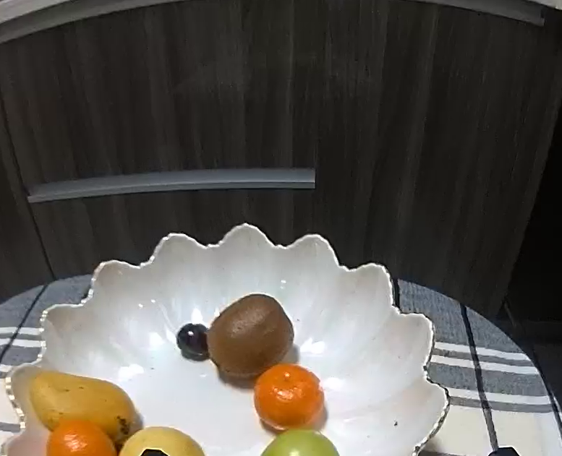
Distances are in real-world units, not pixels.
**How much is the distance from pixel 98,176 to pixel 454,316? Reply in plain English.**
Somewhere around 69.2 cm.

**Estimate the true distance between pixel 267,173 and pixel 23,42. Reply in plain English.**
My estimate is 53.1 cm.

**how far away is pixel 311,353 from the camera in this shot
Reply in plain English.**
Looks like 33.7 cm.

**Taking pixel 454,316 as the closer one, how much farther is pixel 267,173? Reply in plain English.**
Just about 41.1 cm.

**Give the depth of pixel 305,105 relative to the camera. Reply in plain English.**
The camera is 72.6 cm from pixel 305,105.

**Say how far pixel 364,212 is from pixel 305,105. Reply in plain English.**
It's about 22.7 cm.

